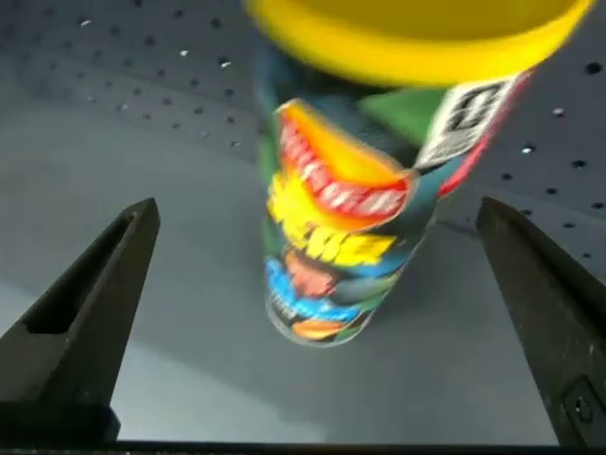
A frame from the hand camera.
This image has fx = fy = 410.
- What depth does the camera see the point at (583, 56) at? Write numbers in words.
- eighteen centimetres
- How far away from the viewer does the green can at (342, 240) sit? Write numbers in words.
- thirteen centimetres
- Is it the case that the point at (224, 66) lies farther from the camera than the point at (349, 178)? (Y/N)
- Y
